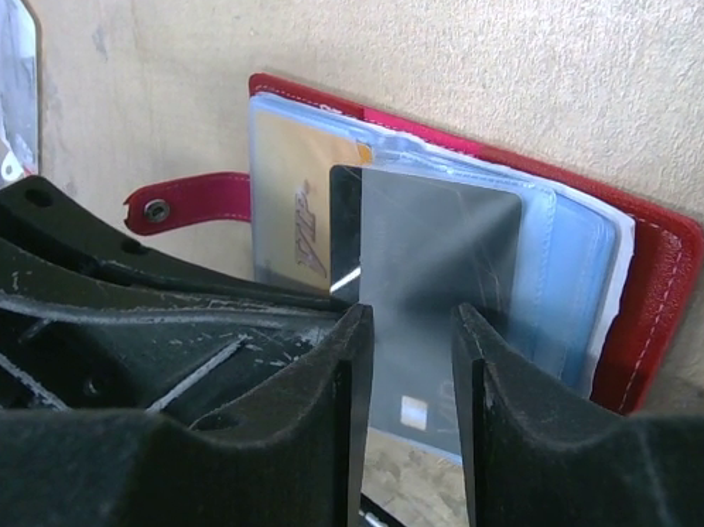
### How far past the fingertips, in the pointing direction, is the grey card at x=430, y=279?
10mm.

### what sideways move puts the gripper in line with the grey card at x=430, y=279?
5mm to the right.

